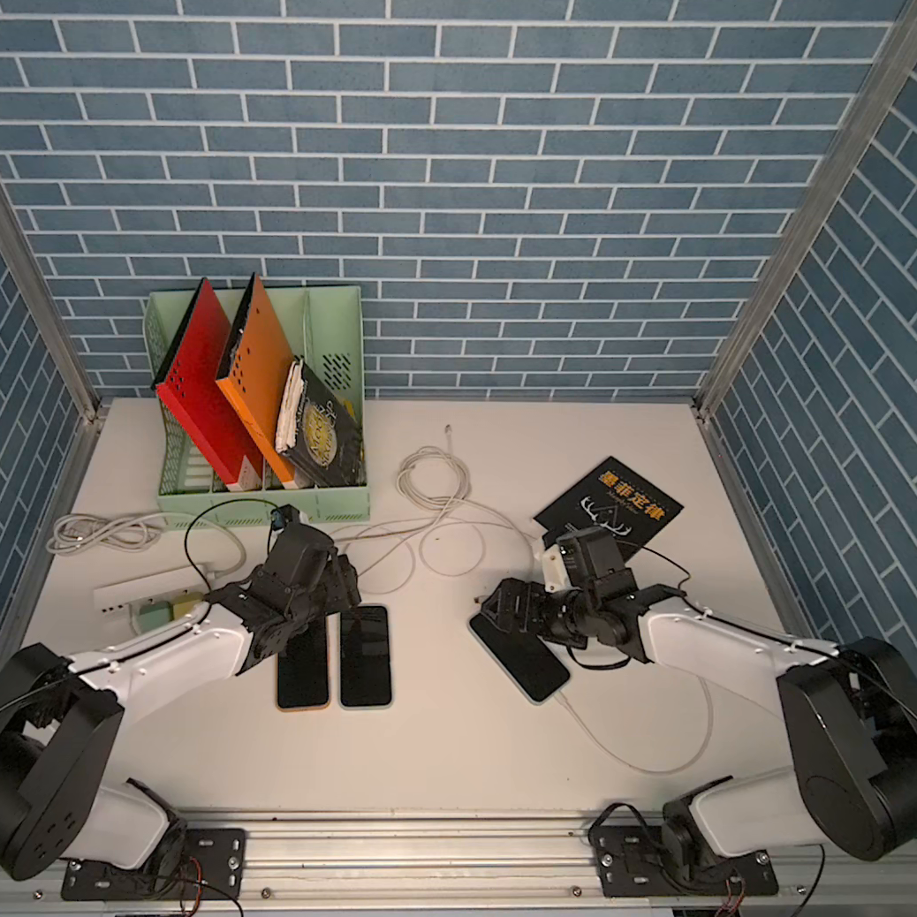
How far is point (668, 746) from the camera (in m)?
0.848
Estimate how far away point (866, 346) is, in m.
0.878
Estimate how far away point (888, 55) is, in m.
0.805
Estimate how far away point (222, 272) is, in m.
1.059
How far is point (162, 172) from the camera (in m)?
0.927
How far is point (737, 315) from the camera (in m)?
1.127
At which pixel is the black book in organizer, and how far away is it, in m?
(319, 440), 0.995 m
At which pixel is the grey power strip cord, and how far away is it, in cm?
(132, 528), 99.3 cm
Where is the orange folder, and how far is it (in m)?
(257, 353), 0.897 m
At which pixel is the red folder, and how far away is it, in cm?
(188, 383), 86.6 cm
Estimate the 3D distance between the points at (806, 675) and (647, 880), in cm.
42.0
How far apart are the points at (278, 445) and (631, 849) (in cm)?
65.8
